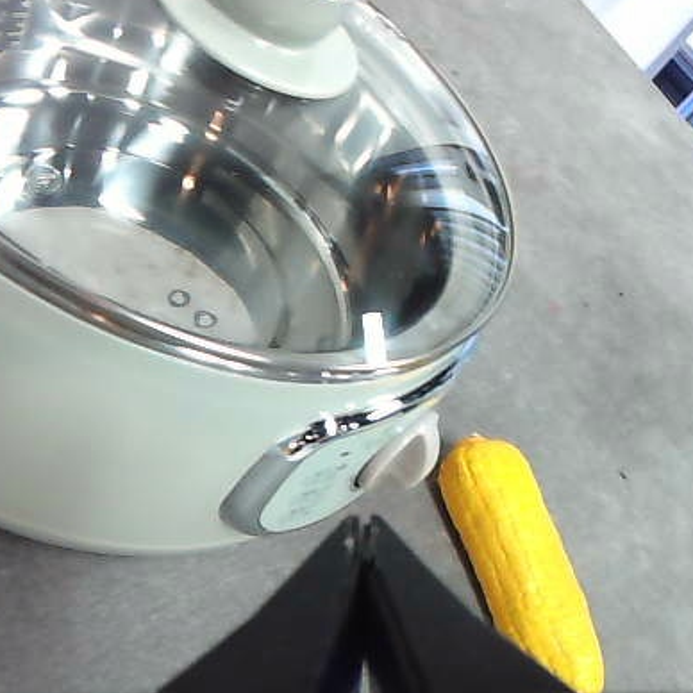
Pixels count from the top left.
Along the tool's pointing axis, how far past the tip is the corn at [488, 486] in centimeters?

23.2

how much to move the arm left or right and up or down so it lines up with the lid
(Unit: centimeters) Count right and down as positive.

(-7.8, -4.0)

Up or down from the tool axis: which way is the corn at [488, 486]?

down

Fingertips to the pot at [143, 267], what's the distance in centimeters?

28.5

